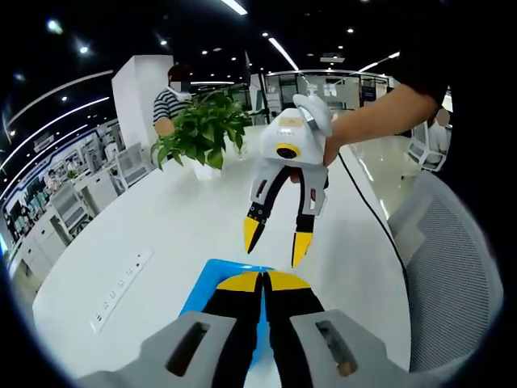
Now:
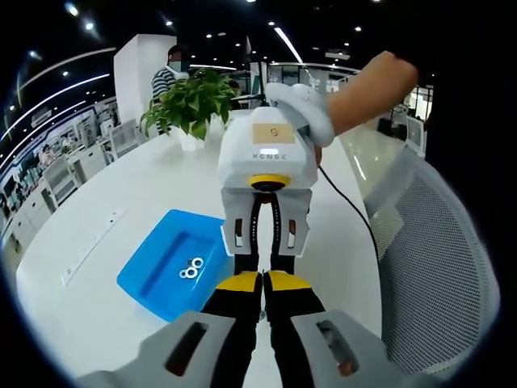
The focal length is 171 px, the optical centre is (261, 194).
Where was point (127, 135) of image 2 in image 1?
[133, 159]
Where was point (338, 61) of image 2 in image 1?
[334, 64]
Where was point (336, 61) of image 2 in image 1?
[331, 64]
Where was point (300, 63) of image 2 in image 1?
[296, 71]
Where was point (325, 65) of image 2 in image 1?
[321, 70]
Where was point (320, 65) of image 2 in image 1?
[316, 71]
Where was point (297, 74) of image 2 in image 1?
[294, 82]
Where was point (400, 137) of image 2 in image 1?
[405, 135]
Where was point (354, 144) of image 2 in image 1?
[359, 147]
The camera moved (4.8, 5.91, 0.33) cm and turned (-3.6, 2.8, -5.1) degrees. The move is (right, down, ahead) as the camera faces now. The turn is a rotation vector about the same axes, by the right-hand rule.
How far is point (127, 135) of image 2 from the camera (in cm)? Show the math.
In image 1: (133, 159)
Lens distortion: too large to triangulate
Depth by eye ≈ 179.1 cm
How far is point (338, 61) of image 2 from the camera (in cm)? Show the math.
In image 1: (334, 64)
Lens distortion: too large to triangulate
Depth by eye ≈ 411.0 cm
